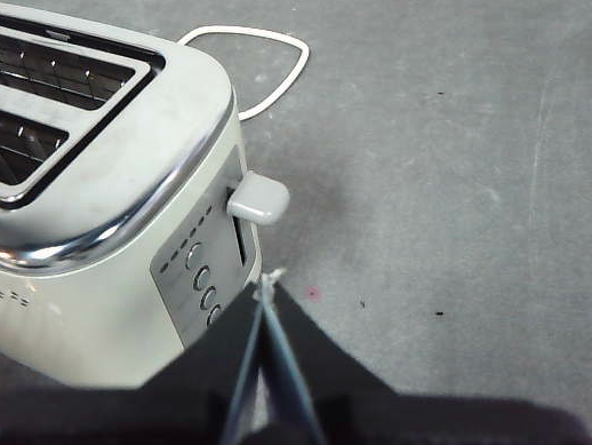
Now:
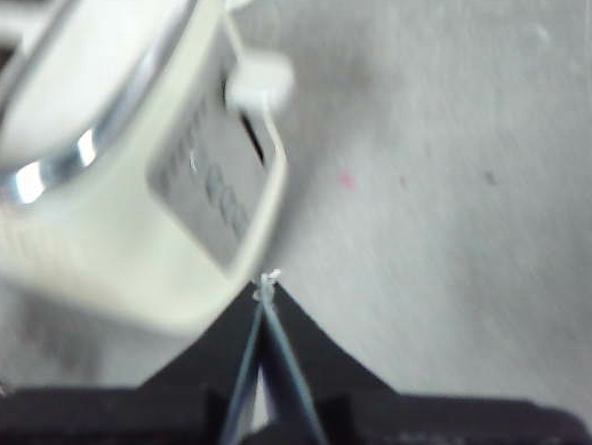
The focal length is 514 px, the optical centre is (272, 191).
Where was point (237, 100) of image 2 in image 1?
[235, 211]
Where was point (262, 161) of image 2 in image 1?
[243, 265]
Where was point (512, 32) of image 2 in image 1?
[469, 190]
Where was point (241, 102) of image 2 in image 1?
[239, 214]
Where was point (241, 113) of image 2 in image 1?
[235, 223]
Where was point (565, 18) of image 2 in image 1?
[513, 187]
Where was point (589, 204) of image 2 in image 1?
[522, 352]
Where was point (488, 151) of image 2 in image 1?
[440, 290]
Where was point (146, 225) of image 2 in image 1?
[139, 310]
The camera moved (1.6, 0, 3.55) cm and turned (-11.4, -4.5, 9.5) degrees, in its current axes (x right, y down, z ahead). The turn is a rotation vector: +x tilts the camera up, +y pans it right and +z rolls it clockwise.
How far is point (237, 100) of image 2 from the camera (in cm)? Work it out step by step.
Same point in image 1: (235, 211)
Lens distortion: small
With the camera's turn undone = (235, 211) rotated by (11.4, 4.5, -9.5) degrees = (270, 111)
Parallax in x = 270 - 237 = 33 px
Pixels from centre = 270 - 272 = -2 px
Depth = (focal length × move right - pixels from centre × move ahead) / parallax = (514 × 1.6 - (-2) × 3.55) / 33 = (822.4 - (-7.1)) / 33 = 829.5 / 33 = 25.1 cm
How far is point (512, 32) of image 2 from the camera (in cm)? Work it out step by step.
Same point in image 1: (469, 190)
Lens distortion: small
With the camera's turn undone = (469, 190) rotated by (11.4, 4.5, -9.5) degrees = (511, 46)
Parallax in y = 46 - 32 = 14 px
Pixels from centre = 46 - 191 = -145 px
Depth = (focal length × move down - pixels from centre × move ahead) / parallax = (514 × 0 - (-145) × 3.55) / 14 = (0 - (-514.75)) / 14 = 514.75 / 14 = 36.8 cm
